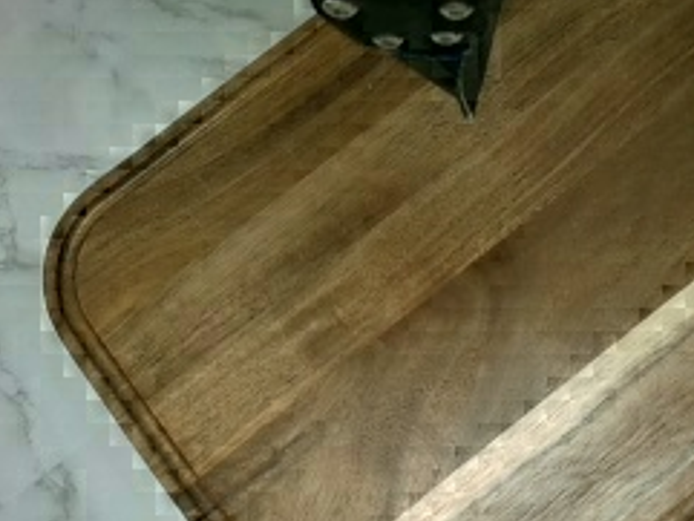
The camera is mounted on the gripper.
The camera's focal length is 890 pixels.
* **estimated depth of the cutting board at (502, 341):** 17 inches
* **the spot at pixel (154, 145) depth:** 19 inches
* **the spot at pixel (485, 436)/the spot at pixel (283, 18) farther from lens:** The spot at pixel (283, 18)
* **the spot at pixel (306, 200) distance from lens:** 18 inches
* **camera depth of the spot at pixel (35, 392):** 18 inches
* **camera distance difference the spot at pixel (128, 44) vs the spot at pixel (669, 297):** 3 inches
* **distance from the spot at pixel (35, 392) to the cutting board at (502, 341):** 9 inches
